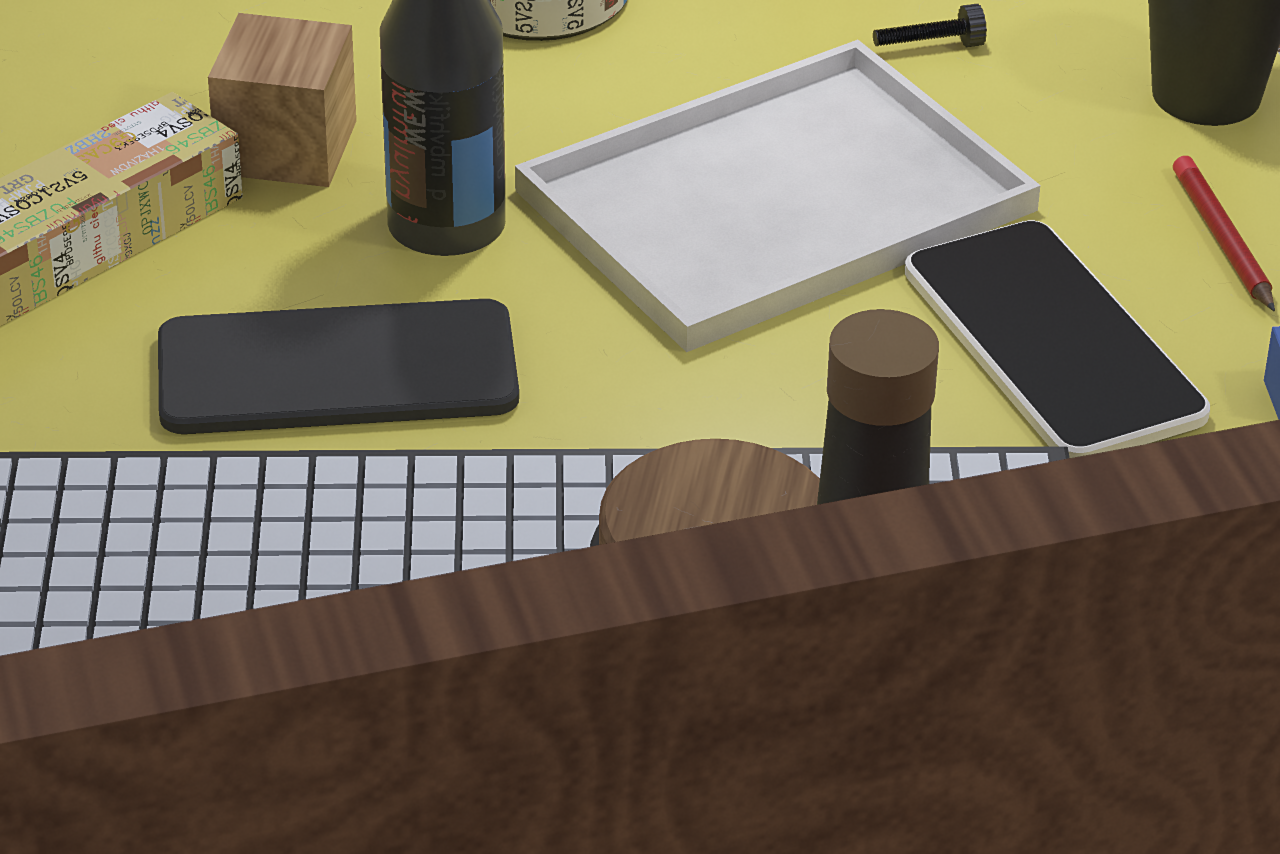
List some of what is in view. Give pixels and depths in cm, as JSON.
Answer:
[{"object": "bolt", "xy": [961, 27], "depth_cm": 162.2}, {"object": "block", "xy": [286, 96], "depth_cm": 151.4}]

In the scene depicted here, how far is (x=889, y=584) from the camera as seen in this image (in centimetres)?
59.6

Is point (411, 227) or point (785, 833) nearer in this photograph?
point (785, 833)

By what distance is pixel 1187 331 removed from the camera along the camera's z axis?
1.47 m

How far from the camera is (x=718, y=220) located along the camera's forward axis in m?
1.52

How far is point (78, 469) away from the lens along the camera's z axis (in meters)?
1.37

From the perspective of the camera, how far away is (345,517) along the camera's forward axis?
4.430 feet

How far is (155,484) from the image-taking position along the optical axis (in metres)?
1.36

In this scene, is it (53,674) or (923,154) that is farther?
(923,154)

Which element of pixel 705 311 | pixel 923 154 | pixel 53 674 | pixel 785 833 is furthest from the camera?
pixel 923 154

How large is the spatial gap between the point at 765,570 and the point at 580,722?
0.131ft

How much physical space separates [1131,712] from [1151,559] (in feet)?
0.12

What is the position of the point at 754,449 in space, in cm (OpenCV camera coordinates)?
(3.8, 0.7, 118.4)

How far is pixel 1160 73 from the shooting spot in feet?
5.19

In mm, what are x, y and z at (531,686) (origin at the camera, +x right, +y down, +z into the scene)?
(-18, 43, 587)

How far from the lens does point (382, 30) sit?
1457 mm

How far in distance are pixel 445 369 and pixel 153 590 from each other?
173 mm

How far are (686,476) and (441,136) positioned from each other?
336mm
